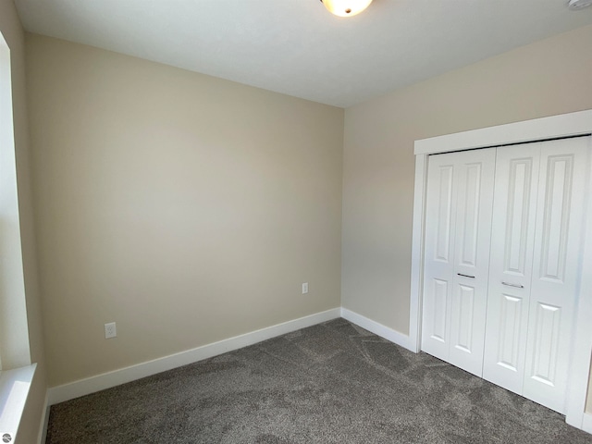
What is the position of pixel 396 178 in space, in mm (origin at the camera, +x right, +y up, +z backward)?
(1032, 452, -2936)

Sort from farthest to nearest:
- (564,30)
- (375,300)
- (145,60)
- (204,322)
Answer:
(375,300)
(204,322)
(145,60)
(564,30)

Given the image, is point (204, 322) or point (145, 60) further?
point (204, 322)

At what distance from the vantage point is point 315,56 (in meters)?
2.19

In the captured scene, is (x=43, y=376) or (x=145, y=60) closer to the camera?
(x=43, y=376)

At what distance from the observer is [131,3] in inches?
63.3

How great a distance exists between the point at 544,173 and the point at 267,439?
2591 mm

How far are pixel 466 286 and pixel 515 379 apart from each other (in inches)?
29.5

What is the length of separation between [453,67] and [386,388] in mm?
2669

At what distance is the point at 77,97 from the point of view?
2.04 meters

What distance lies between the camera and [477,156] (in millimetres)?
2359

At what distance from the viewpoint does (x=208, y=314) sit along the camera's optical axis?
2.70 metres

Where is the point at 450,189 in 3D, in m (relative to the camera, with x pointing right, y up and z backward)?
(1.38, 0.29, -2.54)

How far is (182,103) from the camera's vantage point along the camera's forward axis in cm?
244

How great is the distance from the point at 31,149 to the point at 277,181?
6.31ft

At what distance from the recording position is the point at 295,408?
2.04 meters

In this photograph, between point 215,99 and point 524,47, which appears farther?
point 215,99

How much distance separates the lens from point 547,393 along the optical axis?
6.77 feet

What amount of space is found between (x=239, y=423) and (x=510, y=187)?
8.55ft

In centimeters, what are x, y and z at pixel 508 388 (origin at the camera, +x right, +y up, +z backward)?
(168, -132, -225)

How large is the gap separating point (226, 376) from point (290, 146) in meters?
2.30

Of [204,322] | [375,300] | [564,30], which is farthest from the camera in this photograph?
[375,300]

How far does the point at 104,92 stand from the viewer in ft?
6.97
